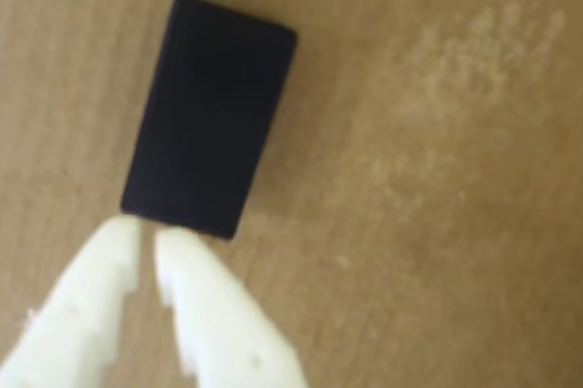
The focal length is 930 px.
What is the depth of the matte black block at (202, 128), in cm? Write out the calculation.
Real span ≈ 3.7 cm
Edges: (173, 223), (238, 13)
Span in pixels = √((238 - 173)² + (223 - 13)²) = 220 px
Distance = focal length · real span / span in pixels = 930 · 3.7 / 220 = 15.6 cm
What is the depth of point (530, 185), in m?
0.183
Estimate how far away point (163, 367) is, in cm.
18.8
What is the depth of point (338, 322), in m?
0.187
